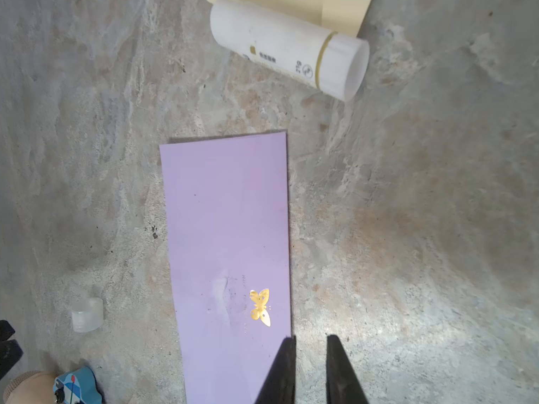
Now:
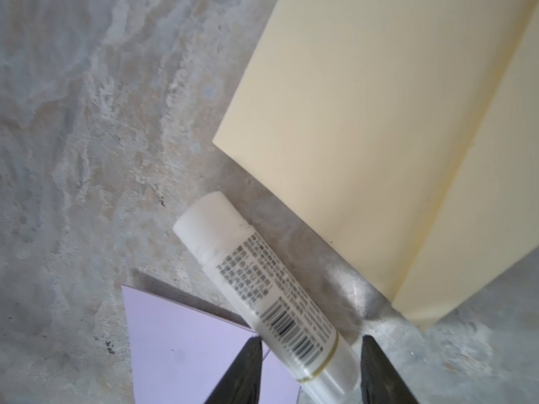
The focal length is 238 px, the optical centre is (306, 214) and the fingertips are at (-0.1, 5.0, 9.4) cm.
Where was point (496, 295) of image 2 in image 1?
out of view
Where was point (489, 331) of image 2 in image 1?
[401, 28]
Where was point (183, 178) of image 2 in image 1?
[194, 43]
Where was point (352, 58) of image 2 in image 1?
out of view
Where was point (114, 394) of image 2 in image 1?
[157, 288]
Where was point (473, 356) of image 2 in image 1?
[400, 59]
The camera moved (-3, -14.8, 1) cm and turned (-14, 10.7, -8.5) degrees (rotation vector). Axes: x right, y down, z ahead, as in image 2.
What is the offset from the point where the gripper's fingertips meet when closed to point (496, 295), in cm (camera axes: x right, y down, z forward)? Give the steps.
In image 1: out of view, so can't triangulate
Depth ~ 8.7 cm
Right of the camera ~ 7.0 cm
Down from the camera ~ 2.7 cm
From the fingertips = (right, down, depth) - fingertips = (7.0, 2.7, 8.7) - (-0.1, 5.0, 9.4) = (7.1, -2.3, -0.7) cm
Between the fingers? no
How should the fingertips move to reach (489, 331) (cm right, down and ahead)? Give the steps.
In image 1: (401, 28)
Lens distortion: small
With the camera's turn undone = (401, 28) rotated by (14, -10.7, 8.5) degrees = (404, -51)
Shift in y = -51 - 331 = -382 px
Pixels from centre = -51 - 214 = -265 px
Depth = (focal length * move down - pixels from centre * move ahead) / shift = (238 * (-14.8) - (-265) * 1) / (-382) = (-3522.4 - (-265)) / (-382) = -3257.4 / (-382) = 8.5 cm
Right of the camera ~ 6.6 cm
Down from the camera ~ 3.9 cm
From the fingertips = (right, down, depth) - fingertips = (6.6, 3.9, 8.5) - (-0.1, 5.0, 9.4) = (6.7, -1.1, -0.9) cm
Between the fingers? no
